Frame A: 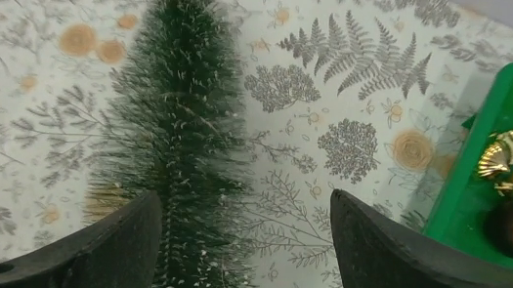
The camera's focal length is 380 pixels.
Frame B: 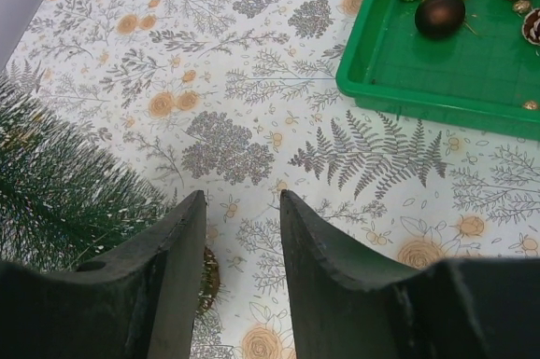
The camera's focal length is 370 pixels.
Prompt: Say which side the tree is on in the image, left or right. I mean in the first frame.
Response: left

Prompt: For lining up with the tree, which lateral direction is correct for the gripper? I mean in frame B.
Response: left

